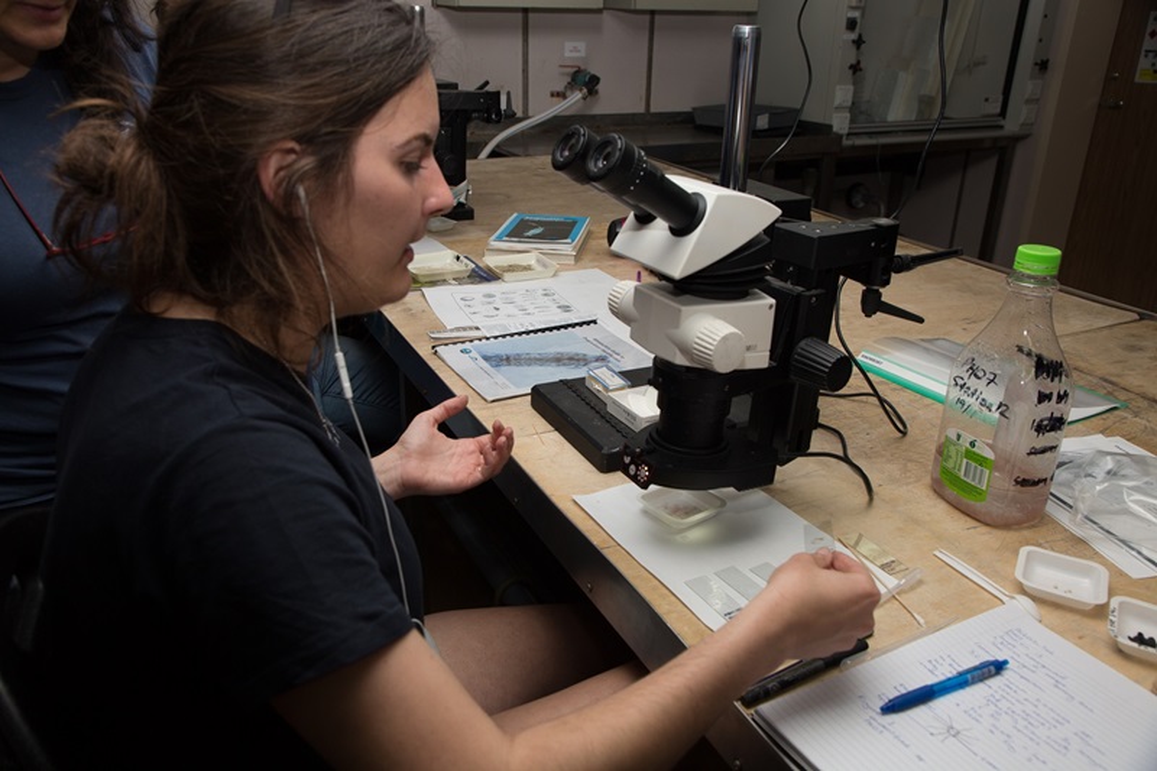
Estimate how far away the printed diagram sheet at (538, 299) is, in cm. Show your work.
Edges: (423, 296), (609, 298)
Physical span across the line of sight ≈ 33.5 cm
Span in pixels = √((609 - 423)² + (298 - 296)²) = 186 px
Focal length ≈ 850 px
Depth = focal length × physical span / span in pixels = 850 × 33.5 / 186 = 153.1 cm
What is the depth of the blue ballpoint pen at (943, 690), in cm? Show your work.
Edges: (880, 711), (1008, 662)
Physical span across the line of sight ≈ 11.0 cm
Span in pixels = √((1008 - 880)² + (711 - 662)²) = 137 px
Depth = focal length × physical span / span in pixels = 850 × 11.0 / 137 = 68.2 cm
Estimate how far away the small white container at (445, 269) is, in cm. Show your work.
Edges: (410, 272), (473, 263)
Physical span across the line of sight ≈ 12.5 cm
Span in pixels = √((473 - 410)² + (272 - 263)²) = 64 px
Depth = focal length × physical span / span in pixels = 850 × 12.5 / 64 = 166.0 cm
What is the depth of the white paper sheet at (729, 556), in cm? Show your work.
Edges: (574, 496), (852, 556)
Physical span across the line of sight ≈ 29.1 cm
Span in pixels = √((852 - 574)² + (556 - 496)²) = 284 px
Depth = focal length × physical span / span in pixels = 850 × 29.1 / 284 = 87.1 cm
